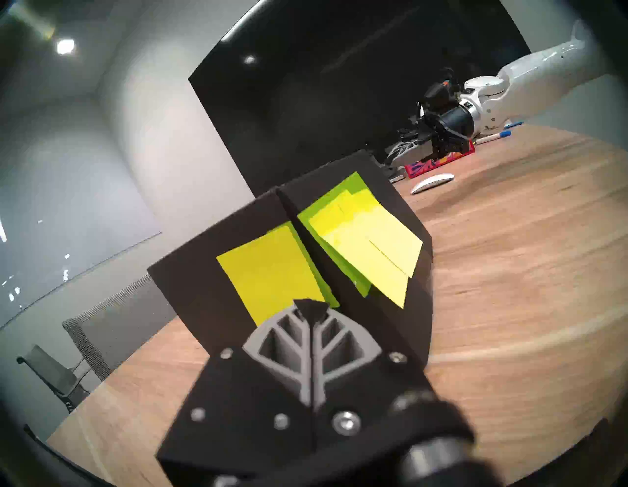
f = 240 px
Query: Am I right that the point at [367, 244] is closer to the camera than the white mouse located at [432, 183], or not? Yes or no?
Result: Yes
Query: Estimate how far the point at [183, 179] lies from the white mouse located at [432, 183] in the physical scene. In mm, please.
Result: About 2009 millimeters
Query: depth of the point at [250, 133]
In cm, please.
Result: About 138.6 centimeters
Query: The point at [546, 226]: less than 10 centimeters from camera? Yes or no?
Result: No
